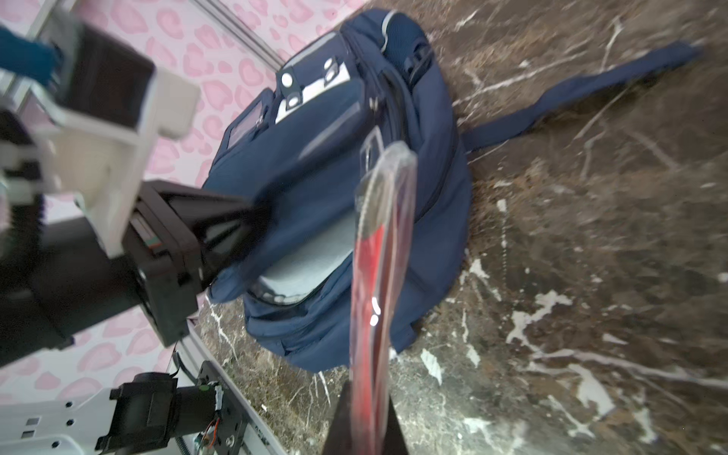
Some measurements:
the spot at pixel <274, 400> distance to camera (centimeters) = 35.1
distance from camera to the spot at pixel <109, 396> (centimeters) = 32.3
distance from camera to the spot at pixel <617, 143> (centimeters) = 18.5
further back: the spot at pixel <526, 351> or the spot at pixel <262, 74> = spot at pixel <262, 74>
